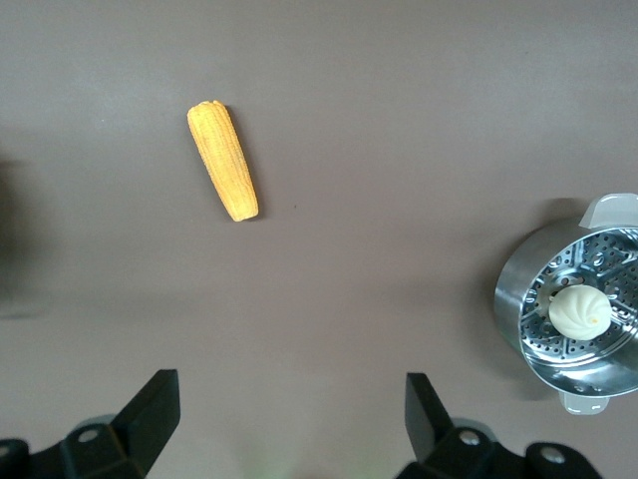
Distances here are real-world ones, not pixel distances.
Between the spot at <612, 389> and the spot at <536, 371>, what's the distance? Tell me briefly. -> Just about 4 in.
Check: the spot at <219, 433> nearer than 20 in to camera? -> No.
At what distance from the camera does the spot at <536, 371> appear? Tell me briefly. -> 21 in from the camera.
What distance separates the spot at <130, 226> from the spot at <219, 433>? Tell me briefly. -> My estimate is 14 in.
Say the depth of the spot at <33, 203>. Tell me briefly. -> About 21 in.
